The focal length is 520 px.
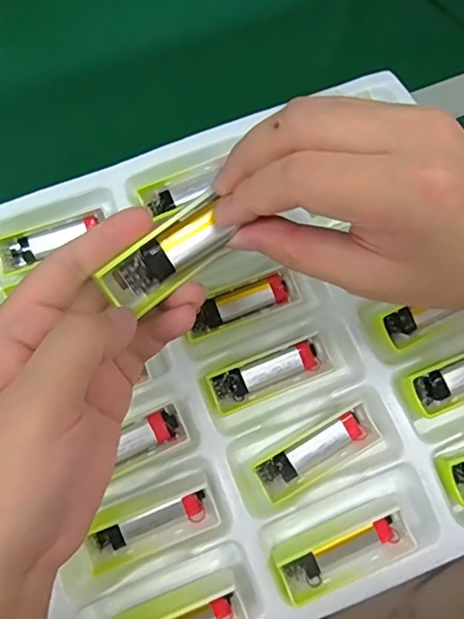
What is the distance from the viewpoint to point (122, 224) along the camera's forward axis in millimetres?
235

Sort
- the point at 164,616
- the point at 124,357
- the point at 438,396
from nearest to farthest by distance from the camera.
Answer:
the point at 124,357
the point at 164,616
the point at 438,396

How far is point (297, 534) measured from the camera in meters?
0.333

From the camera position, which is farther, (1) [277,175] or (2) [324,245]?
(2) [324,245]

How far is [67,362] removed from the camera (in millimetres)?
185

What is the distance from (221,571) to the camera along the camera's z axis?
1.064ft

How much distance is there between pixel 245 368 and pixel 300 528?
0.102m

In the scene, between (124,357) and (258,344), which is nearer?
(124,357)

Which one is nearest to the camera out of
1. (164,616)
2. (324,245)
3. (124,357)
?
(324,245)

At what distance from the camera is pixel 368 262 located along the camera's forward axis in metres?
0.207

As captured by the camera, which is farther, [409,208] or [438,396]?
[438,396]

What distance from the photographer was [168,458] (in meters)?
0.328

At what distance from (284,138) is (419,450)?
221 millimetres

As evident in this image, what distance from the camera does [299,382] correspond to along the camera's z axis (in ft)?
1.109

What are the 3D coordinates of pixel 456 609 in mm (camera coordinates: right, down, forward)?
(128, 170, 318)

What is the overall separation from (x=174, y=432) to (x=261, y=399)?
58 millimetres

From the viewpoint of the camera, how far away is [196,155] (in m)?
0.379

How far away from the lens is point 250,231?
0.220 metres

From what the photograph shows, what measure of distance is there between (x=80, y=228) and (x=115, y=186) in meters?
0.039

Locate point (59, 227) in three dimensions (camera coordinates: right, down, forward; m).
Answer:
(-0.121, -0.058, 0.358)

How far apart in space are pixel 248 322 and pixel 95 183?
0.148 meters

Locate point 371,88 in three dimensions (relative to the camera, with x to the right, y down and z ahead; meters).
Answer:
(0.106, -0.168, 0.385)

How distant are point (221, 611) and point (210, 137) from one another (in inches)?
12.01
